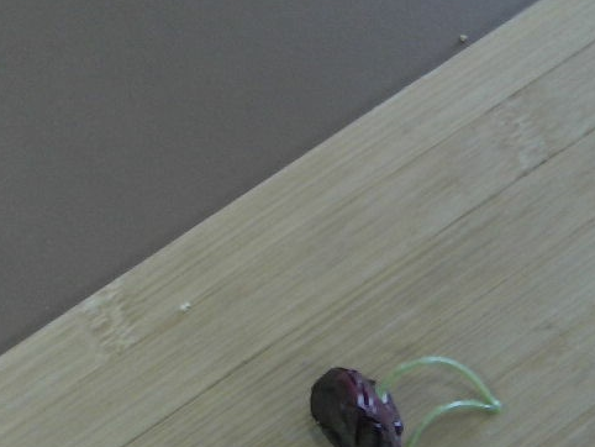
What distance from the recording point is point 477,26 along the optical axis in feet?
0.65

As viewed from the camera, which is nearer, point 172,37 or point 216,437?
point 216,437

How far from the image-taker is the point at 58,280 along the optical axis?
7.31 inches

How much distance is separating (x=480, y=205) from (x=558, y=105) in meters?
0.04

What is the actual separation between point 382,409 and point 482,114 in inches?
3.77

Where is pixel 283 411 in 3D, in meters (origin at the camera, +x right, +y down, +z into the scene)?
(-0.004, 0.056, 0.171)

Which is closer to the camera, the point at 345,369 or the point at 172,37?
the point at 345,369

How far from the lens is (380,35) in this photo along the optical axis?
19.5 centimetres

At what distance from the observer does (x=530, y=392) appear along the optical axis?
17.3 centimetres

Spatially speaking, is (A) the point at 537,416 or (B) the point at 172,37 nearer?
(A) the point at 537,416

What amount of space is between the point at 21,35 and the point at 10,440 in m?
0.13

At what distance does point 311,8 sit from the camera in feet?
0.64

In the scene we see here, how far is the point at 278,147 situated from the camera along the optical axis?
192mm

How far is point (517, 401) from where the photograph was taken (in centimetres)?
17.3

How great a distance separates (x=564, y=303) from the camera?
17.6 centimetres

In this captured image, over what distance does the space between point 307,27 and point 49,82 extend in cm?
8.8

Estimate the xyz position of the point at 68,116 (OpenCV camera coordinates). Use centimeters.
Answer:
(-7.6, -3.5, 19.1)

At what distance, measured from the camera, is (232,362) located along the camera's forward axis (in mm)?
172

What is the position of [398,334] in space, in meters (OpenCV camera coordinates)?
(0.031, 0.034, 0.174)
